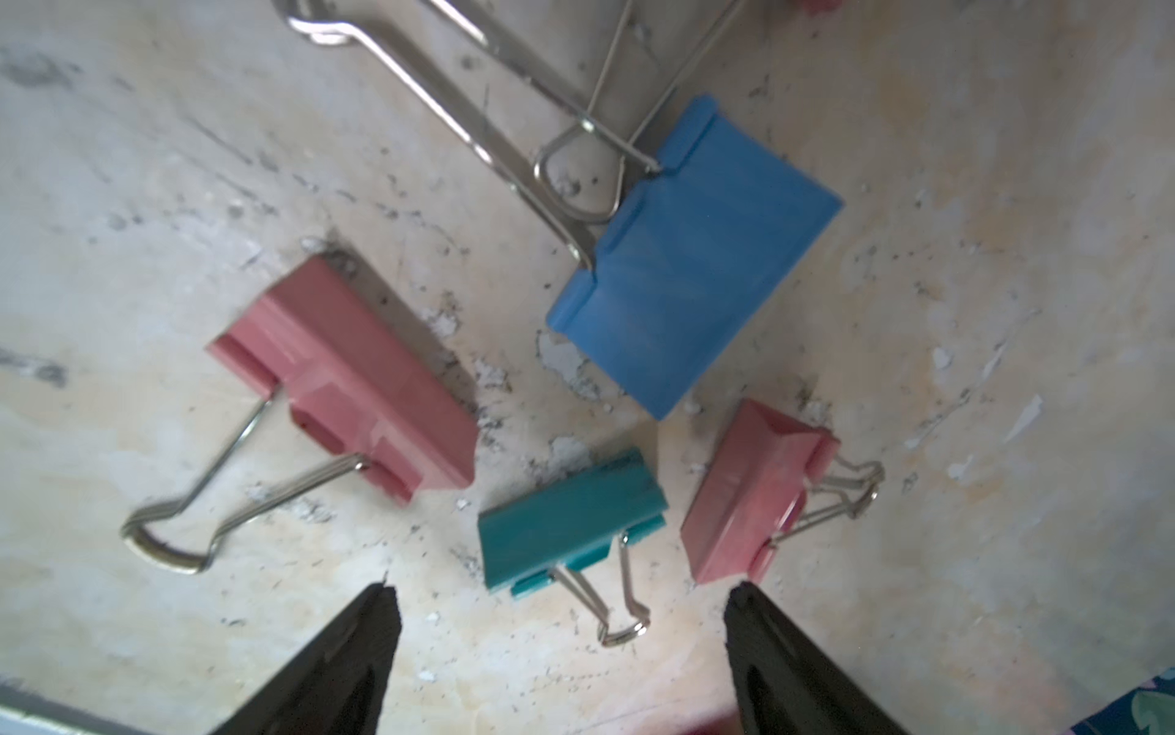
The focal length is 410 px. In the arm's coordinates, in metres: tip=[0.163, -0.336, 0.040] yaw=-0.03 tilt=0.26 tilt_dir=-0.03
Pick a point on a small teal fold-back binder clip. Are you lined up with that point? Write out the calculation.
Small teal fold-back binder clip: at (548, 534)
Where the gripper would land: (558, 558)
Gap right in the picture ≈ -0.001 m
Gap up in the picture ≈ 0.004 m
Picture right, in the arm's axes = (cos(yaw), sin(yaw)) = (cos(-0.03), sin(-0.03)) = (1.000, -0.030)
Picture up, in the arm's axes = (-sin(yaw), cos(yaw)) = (0.030, 1.000)
Move = gap right · picture right + gap up · picture up = -0.001 · (1.000, -0.030) + 0.004 · (0.030, 1.000) = (-0.001, 0.004) m
New position = tip + move = (0.163, -0.336) + (-0.001, 0.004) = (0.162, -0.332) m
Length of the move = √((-0.001)² + 0.004²) = 0.004 m
Lined up (within 0.02 m)? 0.004 < 0.02, so yes
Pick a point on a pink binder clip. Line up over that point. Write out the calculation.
Pink binder clip: at (308, 343)
Where the gripper would land: (558, 558)
Gap right in the picture ≈ -0.043 m
Gap up in the picture ≈ 0.060 m
Picture right, in the arm's axes = (cos(yaw), sin(yaw)) = (cos(-0.03), sin(-0.03)) = (1.000, -0.030)
Picture up, in the arm's axes = (-sin(yaw), cos(yaw)) = (0.030, 1.000)
Move = gap right · picture right + gap up · picture up = -0.043 · (1.000, -0.030) + 0.060 · (0.030, 1.000) = (-0.041, 0.061) m
New position = tip + move = (0.163, -0.336) + (-0.041, 0.061) = (0.122, -0.275) m
Length of the move = √((-0.041)² + 0.061²) = 0.073 m
Lined up to begin with (within 0.02 m)? 0.073 ≥ 0.02, so no
